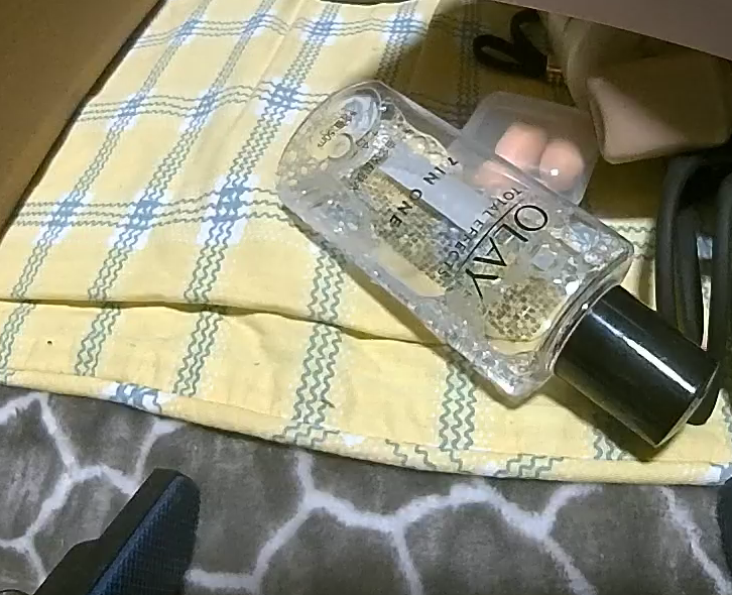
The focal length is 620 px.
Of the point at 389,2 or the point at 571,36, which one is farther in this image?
the point at 389,2

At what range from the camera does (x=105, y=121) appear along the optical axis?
19.3 centimetres

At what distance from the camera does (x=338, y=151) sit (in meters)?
0.132

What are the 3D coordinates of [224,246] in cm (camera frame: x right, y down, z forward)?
(-3.4, -1.2, 14.7)

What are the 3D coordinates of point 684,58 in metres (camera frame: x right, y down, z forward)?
(0.068, -0.053, 0.115)

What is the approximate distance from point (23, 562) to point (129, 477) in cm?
3.3

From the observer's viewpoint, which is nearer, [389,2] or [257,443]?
[257,443]

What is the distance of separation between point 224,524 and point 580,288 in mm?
80

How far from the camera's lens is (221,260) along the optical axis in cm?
14.5

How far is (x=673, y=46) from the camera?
0.116m

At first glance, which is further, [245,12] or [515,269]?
[245,12]

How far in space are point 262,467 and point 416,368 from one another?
0.037 metres

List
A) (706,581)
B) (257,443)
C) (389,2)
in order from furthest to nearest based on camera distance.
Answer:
(389,2)
(257,443)
(706,581)

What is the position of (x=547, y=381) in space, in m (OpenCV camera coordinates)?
(0.036, 0.017, 0.119)

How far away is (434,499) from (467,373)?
1.05 inches

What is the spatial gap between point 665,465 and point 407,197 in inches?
2.87

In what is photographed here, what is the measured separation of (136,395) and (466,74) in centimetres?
13.4

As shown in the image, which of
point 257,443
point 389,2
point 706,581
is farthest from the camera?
point 389,2

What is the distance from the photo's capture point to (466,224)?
0.115 meters

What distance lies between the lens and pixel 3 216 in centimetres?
17.1

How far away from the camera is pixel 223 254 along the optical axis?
14.6 centimetres

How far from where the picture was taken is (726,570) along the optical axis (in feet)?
0.303

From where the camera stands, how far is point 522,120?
0.149 m
